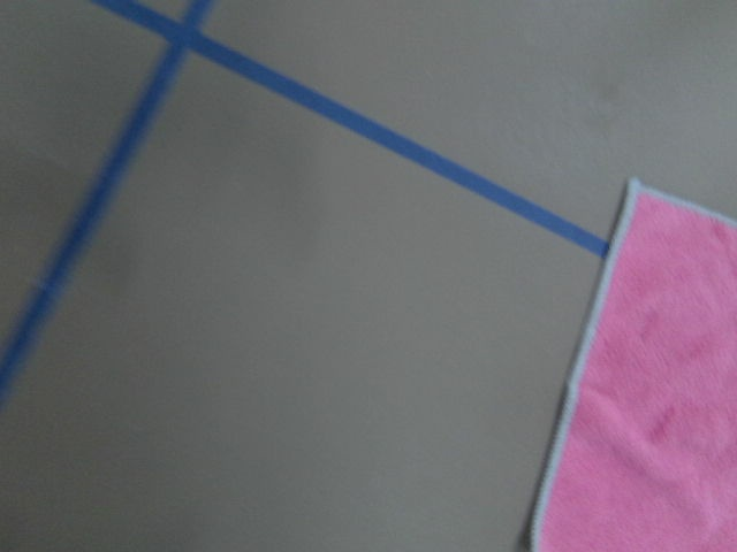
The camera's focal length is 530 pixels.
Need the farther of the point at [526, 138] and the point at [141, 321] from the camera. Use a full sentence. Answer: Comparing how far the point at [526, 138] and the point at [141, 321] are from the camera, the farther is the point at [526, 138].
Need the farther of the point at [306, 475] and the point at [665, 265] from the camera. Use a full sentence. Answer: Comparing how far the point at [306, 475] and the point at [665, 265] are from the camera, the farther is the point at [665, 265].
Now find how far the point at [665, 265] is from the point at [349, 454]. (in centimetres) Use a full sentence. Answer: As the crow flies, the point at [349, 454] to the point at [665, 265] is 18.8cm.
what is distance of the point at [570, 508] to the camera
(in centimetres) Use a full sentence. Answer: The estimated depth of the point at [570, 508] from the camera is 26.9cm.
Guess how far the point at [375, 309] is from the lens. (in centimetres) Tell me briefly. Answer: The point at [375, 309] lies at roughly 24.7cm from the camera.
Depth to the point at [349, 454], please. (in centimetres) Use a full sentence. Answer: Relative to the camera, the point at [349, 454] sits at a depth of 24.5cm.
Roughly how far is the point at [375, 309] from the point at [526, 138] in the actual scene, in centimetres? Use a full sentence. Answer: Between the point at [375, 309] and the point at [526, 138], the distance is 11.2cm.
